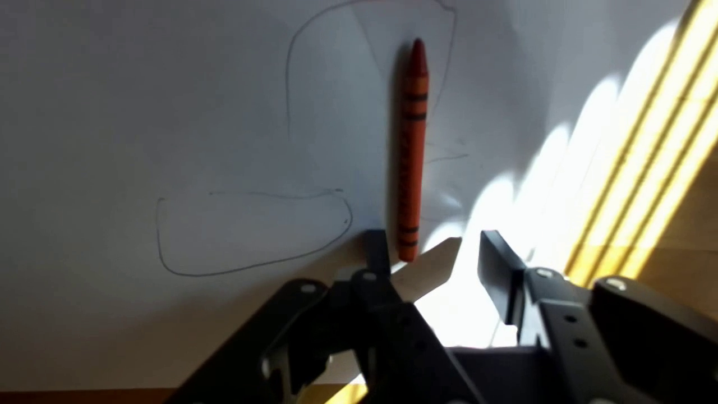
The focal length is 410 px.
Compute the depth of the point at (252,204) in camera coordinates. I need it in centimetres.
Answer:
14.7
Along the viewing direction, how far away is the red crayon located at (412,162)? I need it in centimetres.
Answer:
14.8
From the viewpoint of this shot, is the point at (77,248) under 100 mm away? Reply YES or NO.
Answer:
NO.
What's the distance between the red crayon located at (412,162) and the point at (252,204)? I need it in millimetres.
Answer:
59
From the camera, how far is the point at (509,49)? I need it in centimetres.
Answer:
14.0
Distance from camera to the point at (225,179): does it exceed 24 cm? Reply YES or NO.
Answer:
NO.
